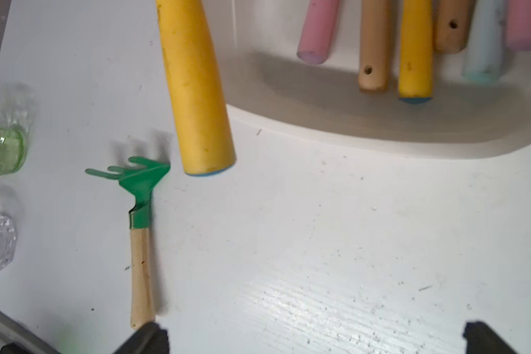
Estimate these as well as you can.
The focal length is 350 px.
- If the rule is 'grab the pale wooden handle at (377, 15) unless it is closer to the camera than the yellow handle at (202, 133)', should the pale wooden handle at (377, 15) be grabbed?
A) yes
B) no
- A
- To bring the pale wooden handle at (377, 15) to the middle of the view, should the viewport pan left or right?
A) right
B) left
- A
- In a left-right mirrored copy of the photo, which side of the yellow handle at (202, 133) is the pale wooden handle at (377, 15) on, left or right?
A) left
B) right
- A
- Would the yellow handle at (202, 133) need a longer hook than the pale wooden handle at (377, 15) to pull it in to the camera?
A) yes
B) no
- B
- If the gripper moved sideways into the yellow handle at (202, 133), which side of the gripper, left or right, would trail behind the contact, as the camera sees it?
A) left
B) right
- B
